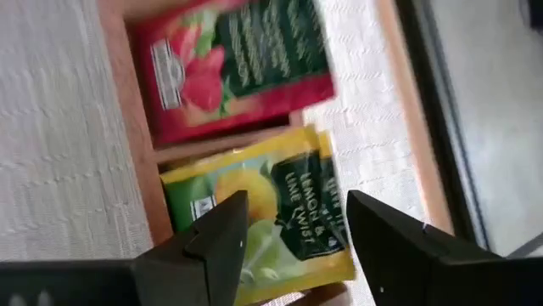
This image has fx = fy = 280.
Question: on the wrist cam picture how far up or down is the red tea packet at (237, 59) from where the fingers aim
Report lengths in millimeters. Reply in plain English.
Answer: In the gripper frame, the vertical correction needed to align with the red tea packet at (237, 59) is 52 millimeters up.

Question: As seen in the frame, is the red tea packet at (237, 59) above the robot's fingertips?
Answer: Yes.

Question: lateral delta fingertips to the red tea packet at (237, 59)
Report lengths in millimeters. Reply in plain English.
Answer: The lateral move that lines the hand up with the red tea packet at (237, 59) is 28 millimeters to the left.

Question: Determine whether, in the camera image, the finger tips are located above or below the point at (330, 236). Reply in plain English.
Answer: In the camera image, the finger tips are above the point at (330, 236).

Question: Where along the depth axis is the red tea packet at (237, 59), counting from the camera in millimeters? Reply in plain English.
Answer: The camera sees the red tea packet at (237, 59) at a depth of 128 millimeters.

